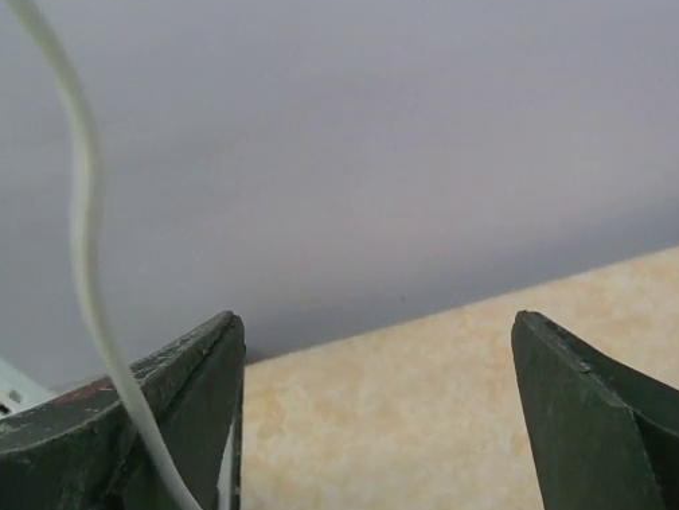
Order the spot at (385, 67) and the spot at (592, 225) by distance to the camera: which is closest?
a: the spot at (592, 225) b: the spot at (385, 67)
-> b
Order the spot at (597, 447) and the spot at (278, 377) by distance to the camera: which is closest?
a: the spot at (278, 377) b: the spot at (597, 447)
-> b
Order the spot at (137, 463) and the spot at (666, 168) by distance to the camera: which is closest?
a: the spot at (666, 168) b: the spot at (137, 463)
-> b
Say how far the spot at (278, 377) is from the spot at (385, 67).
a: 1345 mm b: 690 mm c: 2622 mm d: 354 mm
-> d
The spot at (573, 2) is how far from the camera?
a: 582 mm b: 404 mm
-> a
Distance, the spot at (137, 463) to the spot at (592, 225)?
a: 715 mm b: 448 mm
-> a
